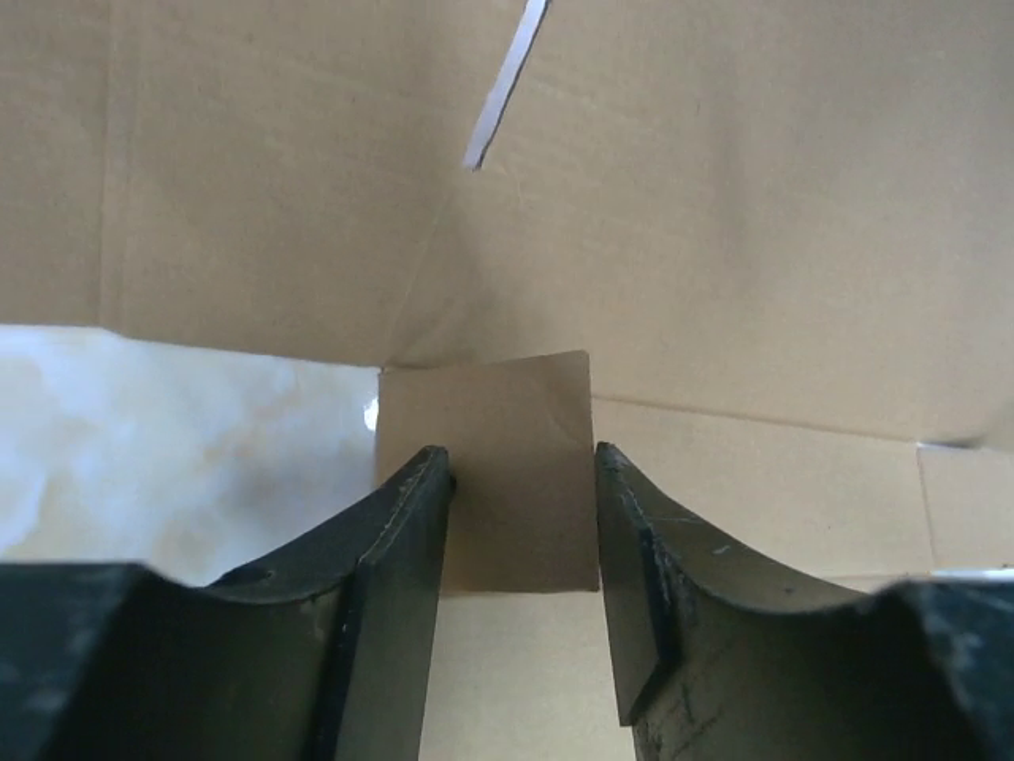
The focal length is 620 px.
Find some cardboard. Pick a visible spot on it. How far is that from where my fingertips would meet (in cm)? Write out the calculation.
Where the fingertips would meet: pixel (519, 461), depth: about 14.9 cm
Cardboard: pixel (512, 420), depth: about 14.6 cm
Ahead = object depth - fingertip depth = 14.6 - 14.9 = -0.3 cm
Right of the fingertips: about -0.2 cm
Down from the fingertips: about -1.0 cm
Distance = sqrt(ahead^2 + right^2 + down^2) = sqrt((-0.3)^2 + (-0.2)^2 + (-1.0)^2) = 1.1 cm
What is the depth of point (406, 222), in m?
0.181
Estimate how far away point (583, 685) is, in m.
0.179
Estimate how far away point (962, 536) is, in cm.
29.6
